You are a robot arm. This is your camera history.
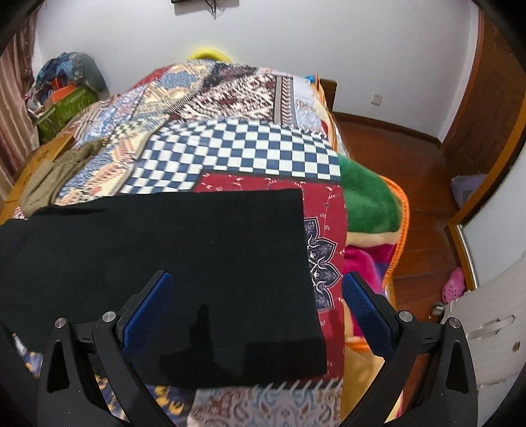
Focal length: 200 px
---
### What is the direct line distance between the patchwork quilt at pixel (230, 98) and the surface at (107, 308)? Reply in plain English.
That's roughly 16 in.

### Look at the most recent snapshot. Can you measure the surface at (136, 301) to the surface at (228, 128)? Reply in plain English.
I'd say 10 in.

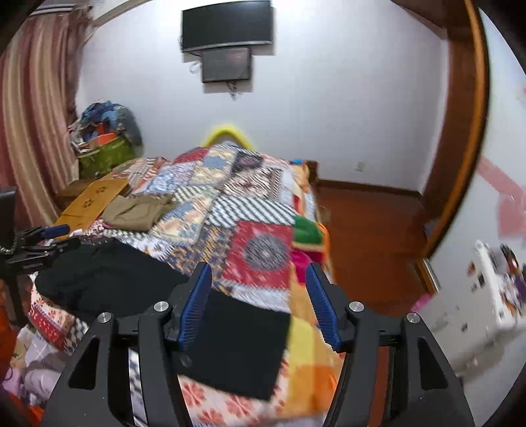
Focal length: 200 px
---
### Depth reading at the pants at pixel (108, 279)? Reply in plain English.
Roughly 13 in from the viewpoint.

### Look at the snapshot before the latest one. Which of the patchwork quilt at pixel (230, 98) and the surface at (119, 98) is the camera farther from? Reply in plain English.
The surface at (119, 98), I'd say.

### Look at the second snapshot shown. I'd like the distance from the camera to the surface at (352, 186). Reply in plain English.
Its depth is about 72 in.

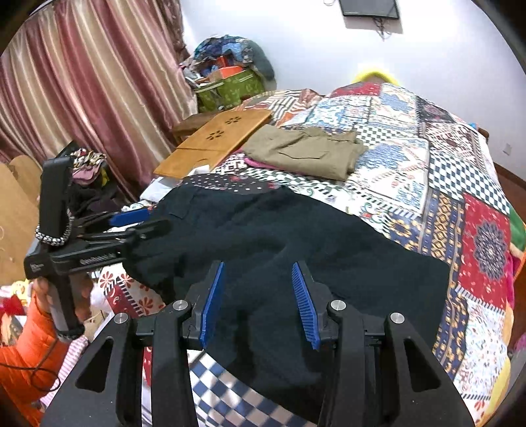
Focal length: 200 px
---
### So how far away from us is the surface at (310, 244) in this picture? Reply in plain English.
8 in from the camera.

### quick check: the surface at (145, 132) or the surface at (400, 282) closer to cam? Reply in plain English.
Looks like the surface at (400, 282).

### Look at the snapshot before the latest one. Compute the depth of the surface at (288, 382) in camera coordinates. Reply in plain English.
About 10 in.

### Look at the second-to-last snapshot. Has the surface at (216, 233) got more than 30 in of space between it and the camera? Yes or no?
no

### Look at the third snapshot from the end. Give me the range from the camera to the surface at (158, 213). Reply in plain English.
Roughly 8 in from the viewpoint.

